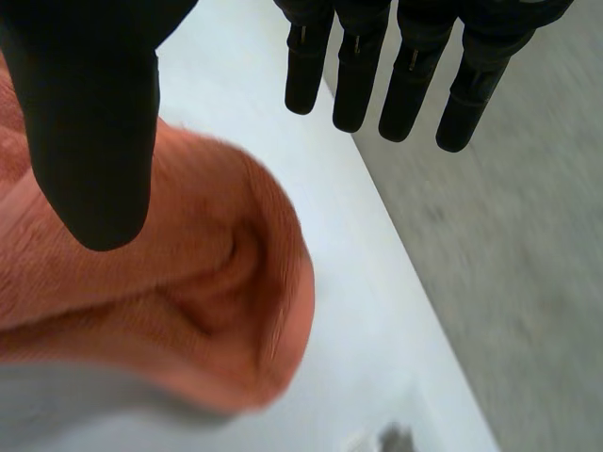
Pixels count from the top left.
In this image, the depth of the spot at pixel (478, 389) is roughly 58 centimetres.
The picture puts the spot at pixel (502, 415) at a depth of 56 centimetres.
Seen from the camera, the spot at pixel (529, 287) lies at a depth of 53 centimetres.
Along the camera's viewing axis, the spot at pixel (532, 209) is 53 centimetres out.
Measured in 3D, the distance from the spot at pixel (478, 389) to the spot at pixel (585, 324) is 18 centimetres.
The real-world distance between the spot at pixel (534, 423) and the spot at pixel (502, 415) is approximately 4 centimetres.
